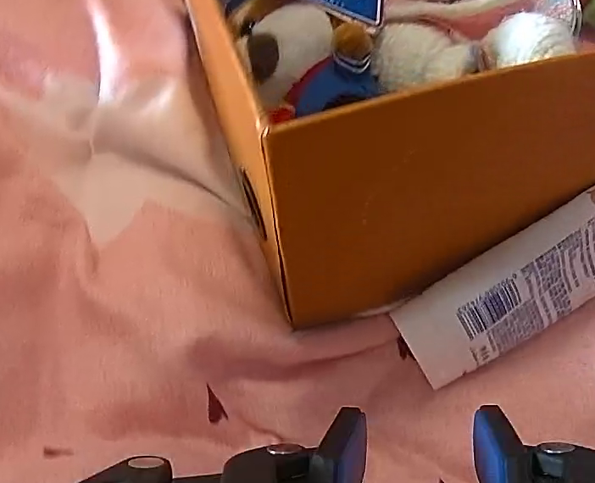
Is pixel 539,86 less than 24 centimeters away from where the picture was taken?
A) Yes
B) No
A
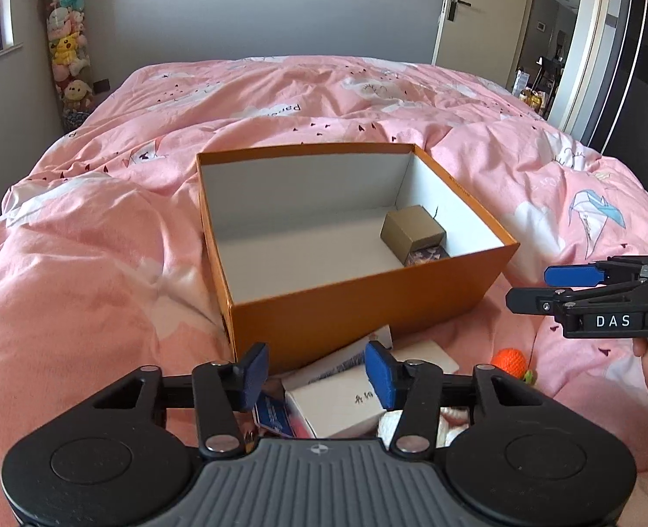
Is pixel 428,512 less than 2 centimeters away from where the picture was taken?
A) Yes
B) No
B
